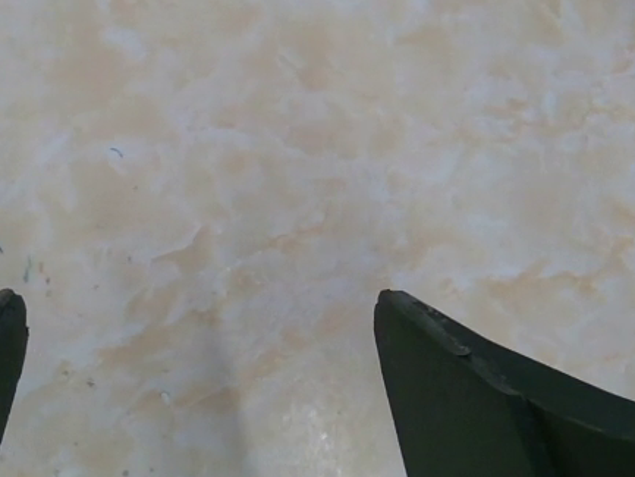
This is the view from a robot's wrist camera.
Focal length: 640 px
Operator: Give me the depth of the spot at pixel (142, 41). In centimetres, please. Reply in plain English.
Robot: From the viewpoint of this photo, the spot at pixel (142, 41) is 29.3 centimetres away.
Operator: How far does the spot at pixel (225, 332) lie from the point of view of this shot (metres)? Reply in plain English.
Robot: The distance from the camera to the spot at pixel (225, 332) is 0.262 metres.
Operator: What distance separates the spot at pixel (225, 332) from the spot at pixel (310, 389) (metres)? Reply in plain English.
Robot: Straight-line distance, the spot at pixel (225, 332) to the spot at pixel (310, 389): 0.042 metres.
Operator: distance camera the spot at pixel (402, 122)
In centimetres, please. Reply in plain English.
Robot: Relative to the camera, the spot at pixel (402, 122) sits at a depth of 31.0 centimetres.
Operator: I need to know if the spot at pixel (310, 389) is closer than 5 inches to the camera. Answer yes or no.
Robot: No
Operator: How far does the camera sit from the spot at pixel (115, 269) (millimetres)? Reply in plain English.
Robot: Along the camera's viewing axis, the spot at pixel (115, 269) is 259 millimetres out.
